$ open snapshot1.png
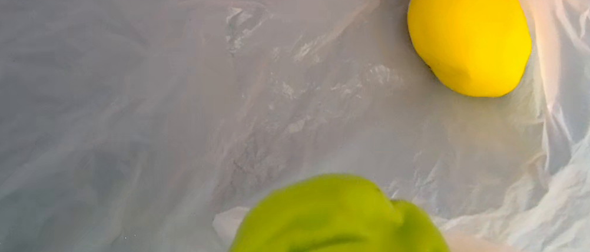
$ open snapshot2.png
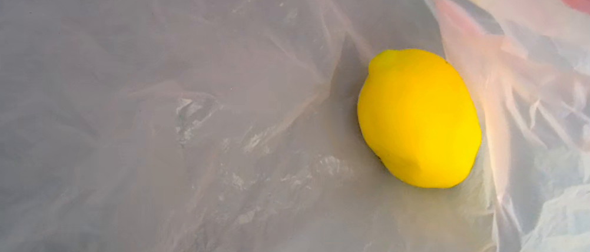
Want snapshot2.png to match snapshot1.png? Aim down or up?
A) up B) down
B
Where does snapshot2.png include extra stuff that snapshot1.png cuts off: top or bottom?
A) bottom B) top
B
